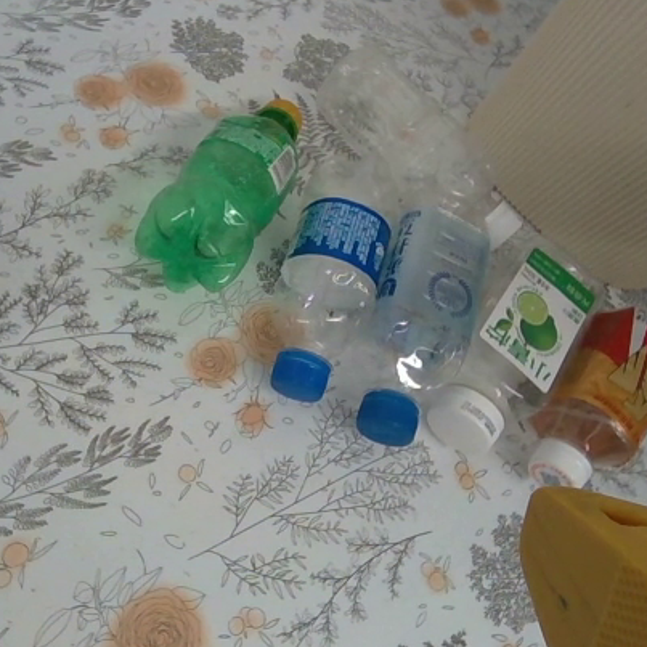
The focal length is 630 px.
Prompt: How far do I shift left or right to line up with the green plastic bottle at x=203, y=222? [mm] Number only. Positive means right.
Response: -24

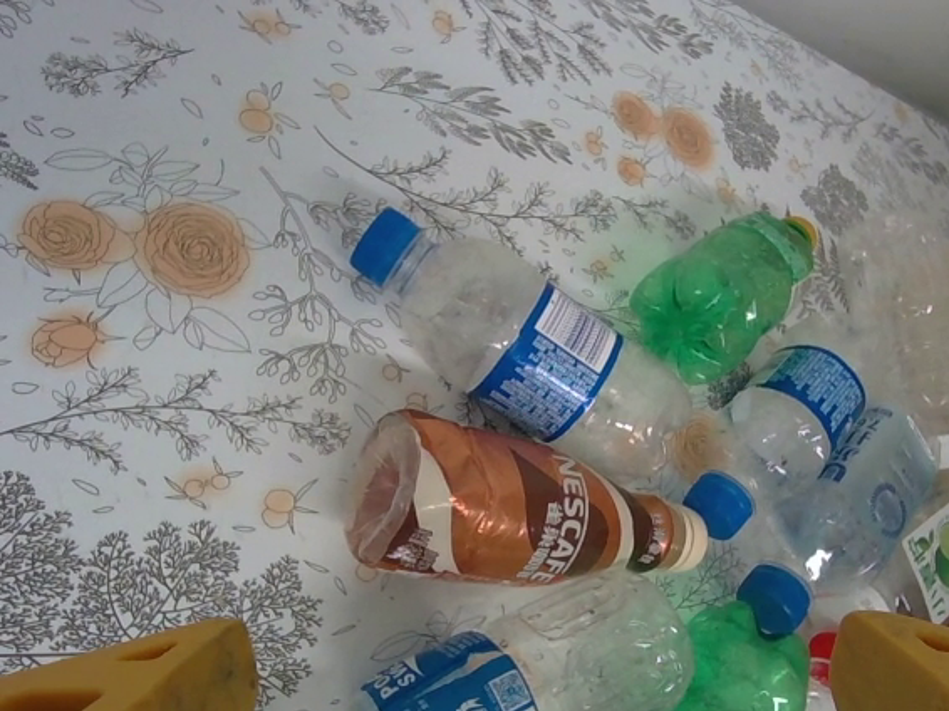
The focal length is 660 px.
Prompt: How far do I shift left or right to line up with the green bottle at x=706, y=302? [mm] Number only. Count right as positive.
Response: 76

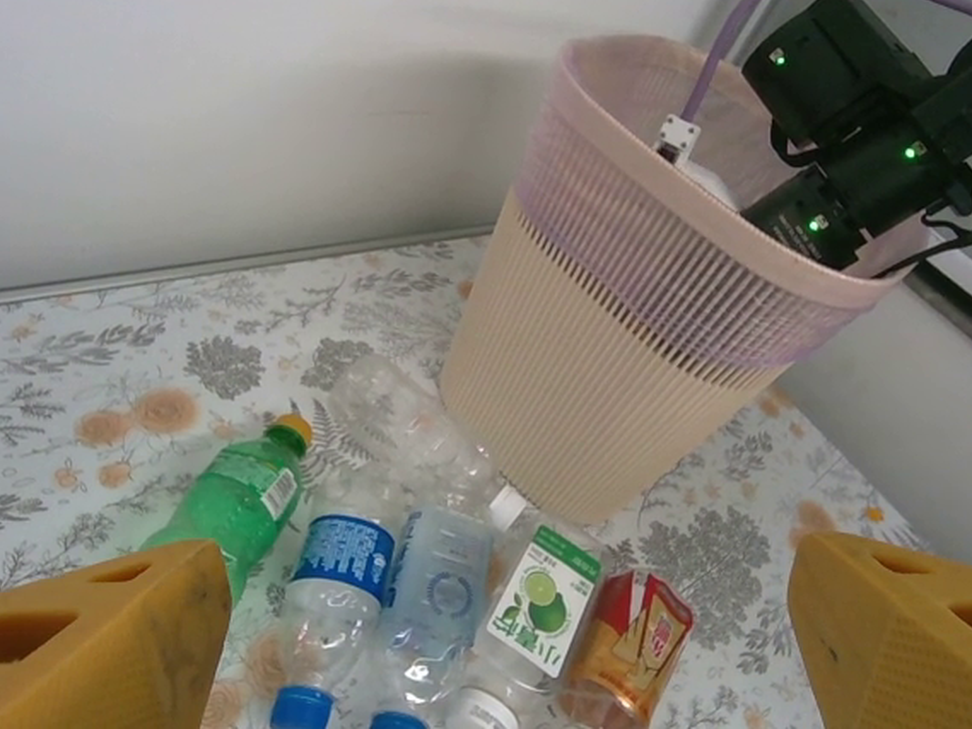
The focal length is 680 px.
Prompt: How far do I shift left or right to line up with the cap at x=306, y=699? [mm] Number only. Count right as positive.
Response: -103

